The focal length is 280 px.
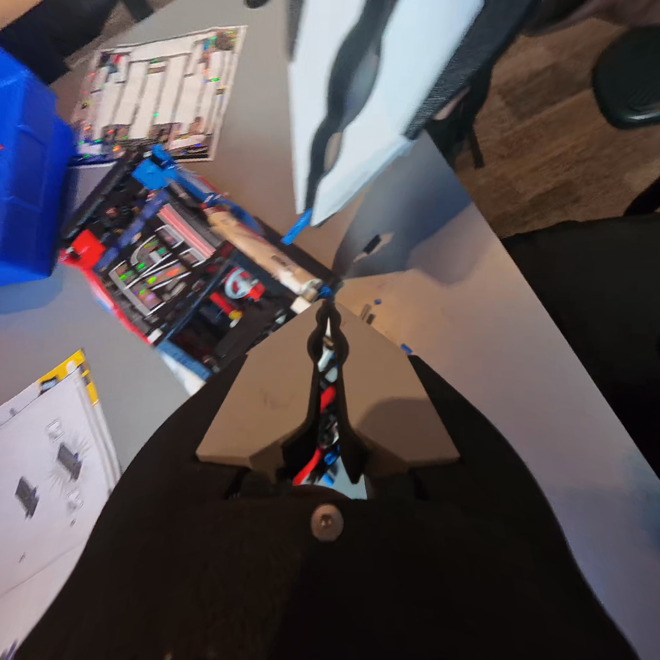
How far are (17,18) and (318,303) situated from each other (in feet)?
1.631

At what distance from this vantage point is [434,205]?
20.8 cm

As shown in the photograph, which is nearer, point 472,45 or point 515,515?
point 515,515

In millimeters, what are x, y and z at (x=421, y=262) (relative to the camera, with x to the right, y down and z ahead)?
(67, -49, 203)

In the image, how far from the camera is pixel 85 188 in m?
0.294

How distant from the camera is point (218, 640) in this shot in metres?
0.038

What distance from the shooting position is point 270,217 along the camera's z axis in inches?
9.37

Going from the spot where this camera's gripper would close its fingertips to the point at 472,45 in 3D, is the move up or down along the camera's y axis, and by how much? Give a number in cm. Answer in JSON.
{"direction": "up", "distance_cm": 7.9}

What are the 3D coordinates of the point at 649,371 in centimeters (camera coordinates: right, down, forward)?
(26.3, 3.4, 22.7)

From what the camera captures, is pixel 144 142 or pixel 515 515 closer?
pixel 515 515

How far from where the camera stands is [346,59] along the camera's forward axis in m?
0.118

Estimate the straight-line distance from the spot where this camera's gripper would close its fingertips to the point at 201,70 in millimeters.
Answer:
319

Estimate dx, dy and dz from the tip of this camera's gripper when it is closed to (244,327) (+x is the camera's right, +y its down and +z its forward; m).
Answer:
(-0.051, 0.014, 0.014)

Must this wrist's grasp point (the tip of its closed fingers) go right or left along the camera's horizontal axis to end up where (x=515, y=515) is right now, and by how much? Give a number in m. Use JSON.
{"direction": "right", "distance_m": 0.037}

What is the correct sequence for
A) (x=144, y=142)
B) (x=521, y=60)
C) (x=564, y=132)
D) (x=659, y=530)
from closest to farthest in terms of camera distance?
(x=659, y=530), (x=144, y=142), (x=564, y=132), (x=521, y=60)

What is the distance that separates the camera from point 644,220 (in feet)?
0.845

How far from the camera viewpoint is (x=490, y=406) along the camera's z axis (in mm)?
176

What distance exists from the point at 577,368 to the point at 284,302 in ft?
0.601

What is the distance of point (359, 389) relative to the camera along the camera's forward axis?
82 millimetres

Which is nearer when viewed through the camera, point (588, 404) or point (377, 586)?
point (377, 586)

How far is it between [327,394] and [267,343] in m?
0.080

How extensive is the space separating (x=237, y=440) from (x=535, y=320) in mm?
194

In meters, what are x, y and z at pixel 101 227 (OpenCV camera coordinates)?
(-0.175, -0.079, 0.212)

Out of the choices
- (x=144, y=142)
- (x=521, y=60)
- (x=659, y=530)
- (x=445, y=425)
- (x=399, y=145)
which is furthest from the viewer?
(x=521, y=60)

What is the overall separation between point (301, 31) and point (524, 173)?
3.487ft

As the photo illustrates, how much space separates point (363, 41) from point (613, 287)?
28.1cm

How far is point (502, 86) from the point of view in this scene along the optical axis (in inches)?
37.39
